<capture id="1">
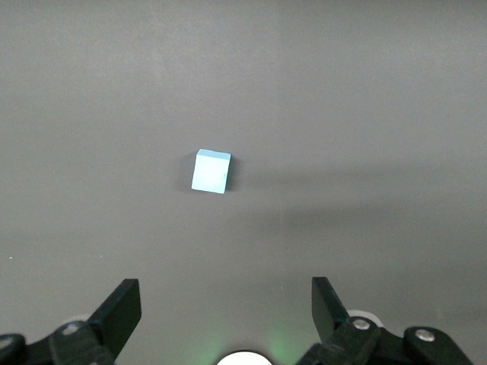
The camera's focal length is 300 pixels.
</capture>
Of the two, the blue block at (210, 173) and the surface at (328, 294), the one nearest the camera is the surface at (328, 294).
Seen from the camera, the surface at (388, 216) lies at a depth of 24 inches.
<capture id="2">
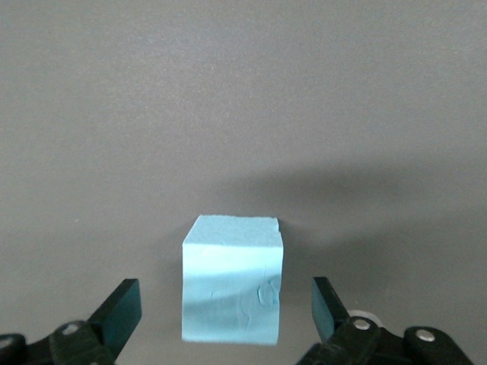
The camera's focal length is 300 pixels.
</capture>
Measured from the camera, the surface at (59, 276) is 9 inches away.
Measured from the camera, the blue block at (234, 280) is 6 inches away.
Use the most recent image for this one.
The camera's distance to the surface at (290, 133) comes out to 8 inches.
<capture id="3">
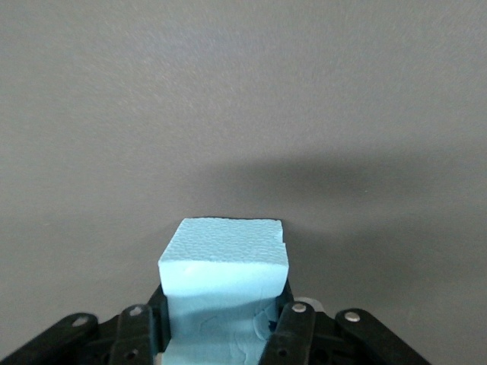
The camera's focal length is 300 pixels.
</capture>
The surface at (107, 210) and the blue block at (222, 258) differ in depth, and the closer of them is the blue block at (222, 258).
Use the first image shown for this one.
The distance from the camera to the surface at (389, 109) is 21 inches.
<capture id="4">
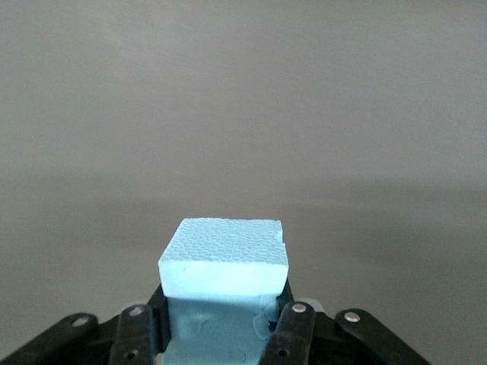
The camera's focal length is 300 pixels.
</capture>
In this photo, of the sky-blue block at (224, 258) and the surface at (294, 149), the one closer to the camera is the sky-blue block at (224, 258).
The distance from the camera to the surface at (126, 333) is 4 inches.
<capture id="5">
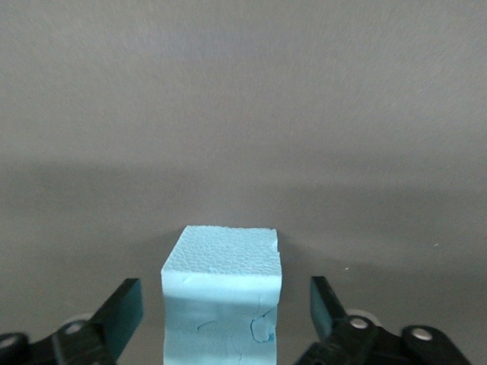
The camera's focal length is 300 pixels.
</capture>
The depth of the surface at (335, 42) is 7 inches.
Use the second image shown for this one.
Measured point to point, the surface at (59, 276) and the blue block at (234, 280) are 6 inches apart.
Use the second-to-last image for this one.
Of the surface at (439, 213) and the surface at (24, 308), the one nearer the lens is the surface at (439, 213).
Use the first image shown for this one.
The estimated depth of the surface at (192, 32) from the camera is 20 inches.
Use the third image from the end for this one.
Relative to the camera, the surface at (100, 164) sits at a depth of 7 inches.
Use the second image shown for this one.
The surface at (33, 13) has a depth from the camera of 8 inches.
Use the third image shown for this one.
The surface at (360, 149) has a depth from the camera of 7 inches.
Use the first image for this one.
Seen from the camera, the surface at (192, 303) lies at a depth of 25 inches.
